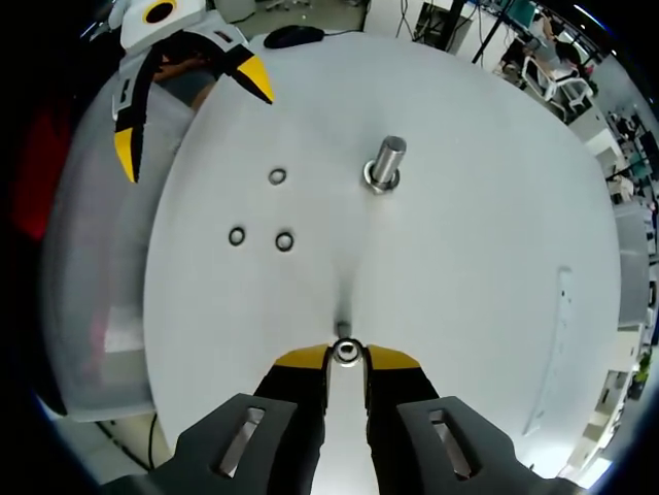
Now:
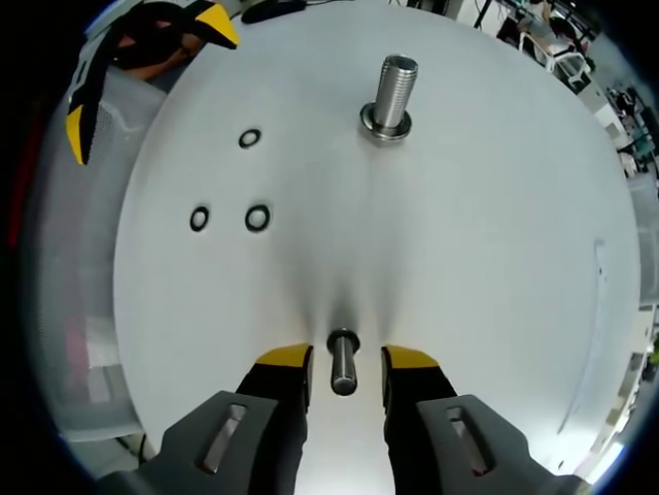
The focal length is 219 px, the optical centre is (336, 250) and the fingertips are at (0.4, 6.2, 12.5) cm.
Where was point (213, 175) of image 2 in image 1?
[247, 203]
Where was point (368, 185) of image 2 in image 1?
[365, 224]
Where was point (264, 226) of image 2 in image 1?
[289, 248]
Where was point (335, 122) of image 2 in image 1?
[343, 171]
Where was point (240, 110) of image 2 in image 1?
[268, 149]
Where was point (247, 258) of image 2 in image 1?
[275, 271]
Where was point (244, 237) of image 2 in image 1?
[273, 255]
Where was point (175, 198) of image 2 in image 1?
[213, 216]
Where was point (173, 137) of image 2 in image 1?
[206, 160]
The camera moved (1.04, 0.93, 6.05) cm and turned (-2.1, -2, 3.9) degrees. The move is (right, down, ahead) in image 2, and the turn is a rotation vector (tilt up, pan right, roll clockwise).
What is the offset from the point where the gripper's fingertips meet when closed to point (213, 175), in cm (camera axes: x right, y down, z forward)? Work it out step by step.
Same point in image 1: (247, 203)
Lens distortion: too large to triangulate
Depth ≈ 14.3 cm
Right of the camera ≈ -9.5 cm
Down from the camera ≈ -5.8 cm
From the fingertips = (right, down, depth) − fingertips = (-9.5, -5.8, 14.3) − (0.4, 6.2, 12.5) = (-9.9, -12.0, 1.8) cm
Would the fingertips close on that exact spot? no
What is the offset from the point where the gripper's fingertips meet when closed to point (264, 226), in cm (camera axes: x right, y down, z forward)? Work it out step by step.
Same point in image 1: (289, 248)
Lens distortion: small
Corrected for the turn = (289, 248) rotated by (2.1, 2, -3.9) degrees = (297, 243)
Shift in x = 297 − 264 = 33 px
Pixels from centre = 297 − 336 = -39 px
Depth = (focal length × move right − pixels from centre × move ahead) ÷ shift = (219 × 1.04 − (-39) × 6.05) ÷ 33 = (227.76 − (-235.95)) ÷ 33 = 463.71 ÷ 33 = 14.1 cm
Right of the camera ≈ -4.8 cm
Down from the camera ≈ -1.6 cm
From the fingertips = (right, down, depth) − fingertips = (-4.8, -1.6, 14.1) − (0.4, 6.2, 12.5) = (-5.2, -7.8, 1.6) cm
Would the fingertips close on that exact spot? no
